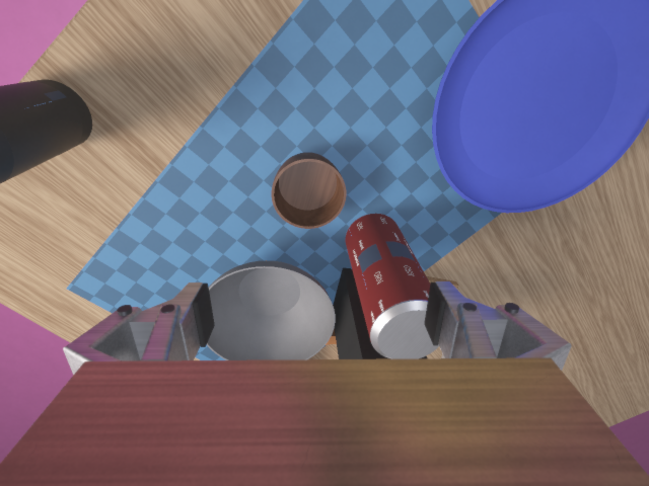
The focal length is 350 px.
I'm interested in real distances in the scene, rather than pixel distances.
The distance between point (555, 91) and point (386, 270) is 0.204m.
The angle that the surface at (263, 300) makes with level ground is 0 deg.
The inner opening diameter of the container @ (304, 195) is 0.056m.
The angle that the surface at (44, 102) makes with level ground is 90 deg.
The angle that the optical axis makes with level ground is 59 deg.
